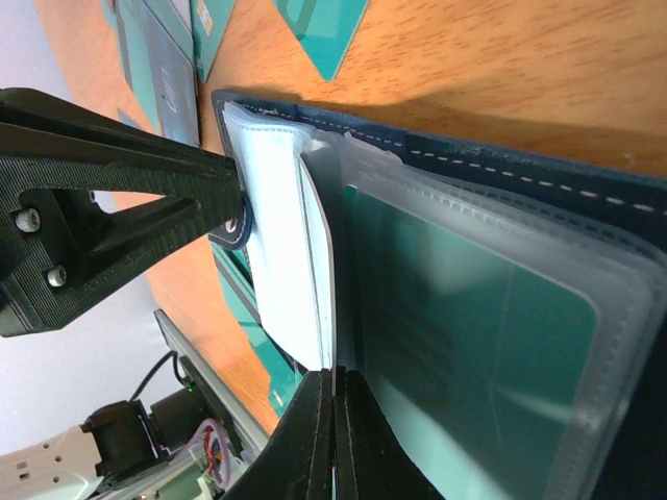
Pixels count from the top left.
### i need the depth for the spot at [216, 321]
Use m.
Roughly 0.320 m from the viewpoint.

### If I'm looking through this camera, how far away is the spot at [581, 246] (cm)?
Roughly 5.1 cm from the viewpoint.

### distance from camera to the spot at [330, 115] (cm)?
Maybe 9.7 cm.

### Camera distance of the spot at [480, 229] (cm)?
Roughly 6.2 cm from the viewpoint.

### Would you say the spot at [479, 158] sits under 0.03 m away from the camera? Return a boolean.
False

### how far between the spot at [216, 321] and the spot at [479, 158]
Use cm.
I'd say 28.9 cm.

